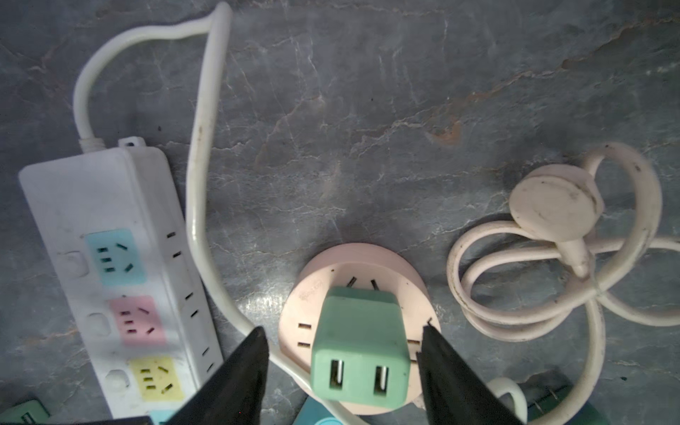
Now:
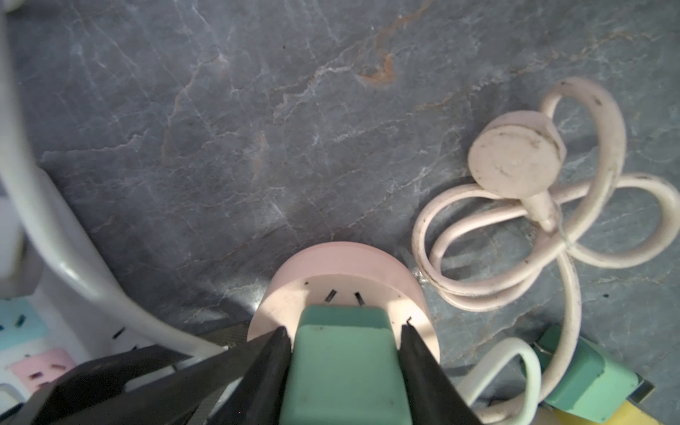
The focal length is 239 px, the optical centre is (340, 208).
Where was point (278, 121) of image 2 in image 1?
[353, 156]
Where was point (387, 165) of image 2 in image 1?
[437, 211]
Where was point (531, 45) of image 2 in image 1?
[586, 137]
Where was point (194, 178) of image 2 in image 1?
[275, 186]
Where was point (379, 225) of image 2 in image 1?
[419, 259]
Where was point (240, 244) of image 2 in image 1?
[297, 247]
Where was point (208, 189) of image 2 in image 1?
[283, 197]
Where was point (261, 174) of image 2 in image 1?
[329, 194]
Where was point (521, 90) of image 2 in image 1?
hidden
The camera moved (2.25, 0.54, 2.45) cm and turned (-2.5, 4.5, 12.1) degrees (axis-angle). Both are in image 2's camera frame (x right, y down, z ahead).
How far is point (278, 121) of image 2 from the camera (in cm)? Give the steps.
Same point in image 1: (353, 156)
Lens distortion: small
Corrected for the turn = (353, 156) rotated by (2.5, -4.5, -12.1) degrees = (322, 145)
Parallax in x = 322 - 278 = 44 px
Pixels from centre = 322 - 340 = -18 px
Depth = (focal length * move right - pixels from centre * move ahead) / parallax = (239 * 2.25 - (-18) * 2.45) / 44 = (537.75 - (-44.1)) / 44 = 581.85 / 44 = 13.2 cm
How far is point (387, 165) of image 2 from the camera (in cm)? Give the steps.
Same point in image 1: (437, 211)
Lens distortion: small
Corrected for the turn = (437, 211) rotated by (2.5, -4.5, -12.1) degrees = (414, 183)
Parallax in x = 414 - 387 = 27 px
Pixels from centre = 414 - 340 = 74 px
Depth = (focal length * move right - pixels from centre * move ahead) / parallax = (239 * 2.25 - 74 * 2.45) / 27 = (537.75 - 181.3) / 27 = 356.45 / 27 = 13.2 cm
